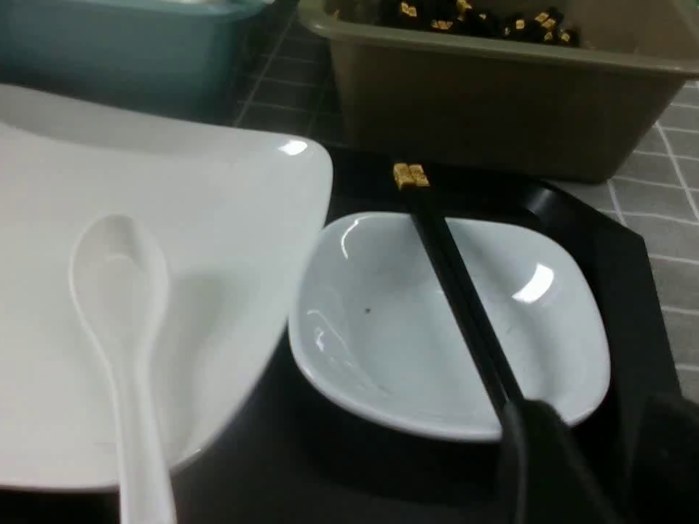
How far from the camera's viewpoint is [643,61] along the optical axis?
1.096ft

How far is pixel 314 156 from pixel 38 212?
0.151 meters

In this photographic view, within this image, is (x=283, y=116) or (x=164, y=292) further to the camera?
(x=283, y=116)

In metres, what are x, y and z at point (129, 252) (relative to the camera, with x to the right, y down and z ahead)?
(-0.107, -0.004, 0.322)

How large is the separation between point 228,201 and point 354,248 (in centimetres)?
8.9

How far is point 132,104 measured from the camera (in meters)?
0.416

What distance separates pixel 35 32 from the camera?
0.377 meters

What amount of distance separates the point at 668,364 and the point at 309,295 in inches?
5.98

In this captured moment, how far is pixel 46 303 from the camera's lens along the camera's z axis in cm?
30.7

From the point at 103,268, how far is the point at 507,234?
194mm

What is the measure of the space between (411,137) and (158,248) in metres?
0.168

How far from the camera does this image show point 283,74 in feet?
1.665

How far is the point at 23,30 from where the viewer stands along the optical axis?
1.235 feet

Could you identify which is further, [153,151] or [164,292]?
[153,151]

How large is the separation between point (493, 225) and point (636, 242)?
2.86 inches

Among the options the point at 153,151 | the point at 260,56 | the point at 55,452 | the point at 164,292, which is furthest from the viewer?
the point at 260,56

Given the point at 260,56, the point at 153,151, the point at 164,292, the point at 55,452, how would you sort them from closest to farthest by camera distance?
the point at 55,452
the point at 164,292
the point at 153,151
the point at 260,56

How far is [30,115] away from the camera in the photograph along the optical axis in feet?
1.300

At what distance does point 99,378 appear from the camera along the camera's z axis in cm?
27.5

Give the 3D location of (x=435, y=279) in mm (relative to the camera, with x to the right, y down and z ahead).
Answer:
(43, 9, 326)

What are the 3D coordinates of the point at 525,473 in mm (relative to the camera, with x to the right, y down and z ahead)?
(24, 29, 89)

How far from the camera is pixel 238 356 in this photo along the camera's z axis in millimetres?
276
